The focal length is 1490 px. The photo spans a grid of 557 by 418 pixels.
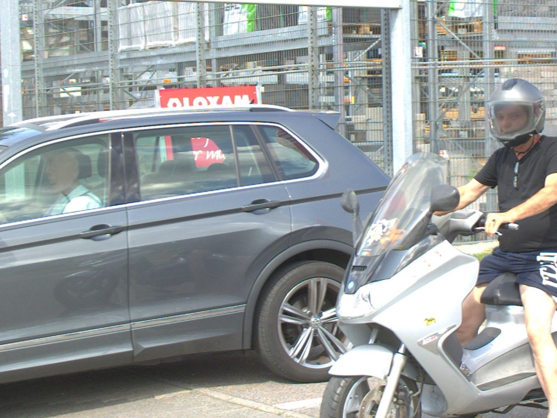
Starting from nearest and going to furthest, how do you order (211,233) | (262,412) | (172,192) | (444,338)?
(444,338) → (262,412) → (211,233) → (172,192)

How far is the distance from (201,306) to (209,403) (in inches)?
21.0

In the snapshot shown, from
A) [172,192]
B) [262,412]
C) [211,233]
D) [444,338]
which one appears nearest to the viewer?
[444,338]

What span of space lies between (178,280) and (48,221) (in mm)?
802

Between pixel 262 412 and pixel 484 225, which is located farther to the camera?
pixel 262 412

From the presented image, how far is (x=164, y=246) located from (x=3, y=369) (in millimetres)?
1090

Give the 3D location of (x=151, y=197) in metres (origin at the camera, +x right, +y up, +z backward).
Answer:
(-0.72, 0.06, -8.43)

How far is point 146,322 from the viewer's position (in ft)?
26.6

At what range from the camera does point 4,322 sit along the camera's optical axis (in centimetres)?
777

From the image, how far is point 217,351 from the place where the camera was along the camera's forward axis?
836 cm

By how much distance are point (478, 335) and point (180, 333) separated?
193cm

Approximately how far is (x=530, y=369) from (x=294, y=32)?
37.9ft

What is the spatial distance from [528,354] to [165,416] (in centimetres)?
212

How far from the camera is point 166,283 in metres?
8.10

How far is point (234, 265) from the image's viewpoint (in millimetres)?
8288

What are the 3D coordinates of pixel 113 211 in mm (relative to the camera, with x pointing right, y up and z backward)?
(-896, -16, -8103)

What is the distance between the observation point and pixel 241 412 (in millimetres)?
7756

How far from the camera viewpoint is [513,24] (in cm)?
1688

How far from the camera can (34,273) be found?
7795mm

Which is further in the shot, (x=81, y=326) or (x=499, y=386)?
(x=81, y=326)

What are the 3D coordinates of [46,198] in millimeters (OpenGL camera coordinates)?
(-1449, 63, -9288)

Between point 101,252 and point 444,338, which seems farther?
point 101,252

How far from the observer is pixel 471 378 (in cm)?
637
